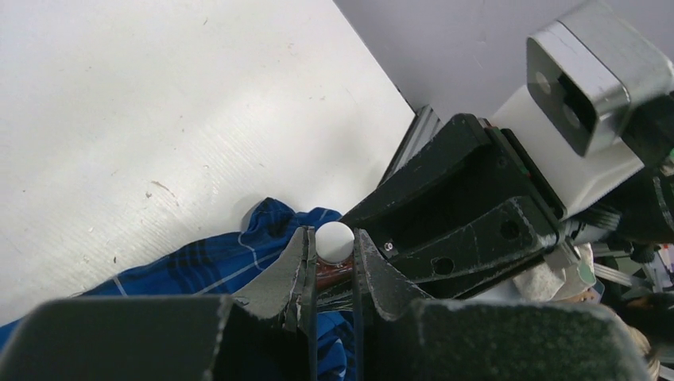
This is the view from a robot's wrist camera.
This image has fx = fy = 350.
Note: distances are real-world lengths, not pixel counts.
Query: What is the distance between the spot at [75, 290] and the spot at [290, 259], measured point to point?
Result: 28.5 cm.
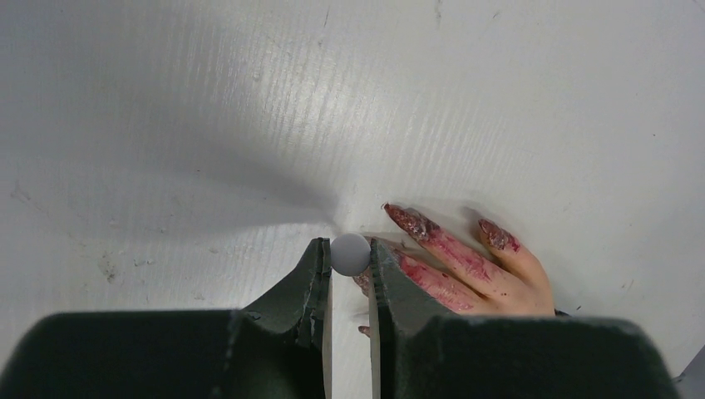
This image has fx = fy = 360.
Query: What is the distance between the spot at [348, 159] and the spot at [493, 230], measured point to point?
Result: 9.8 cm.
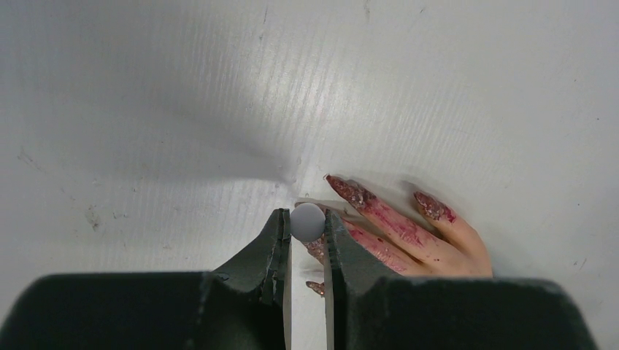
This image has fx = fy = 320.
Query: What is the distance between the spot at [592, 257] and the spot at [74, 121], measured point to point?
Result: 46.6 cm.
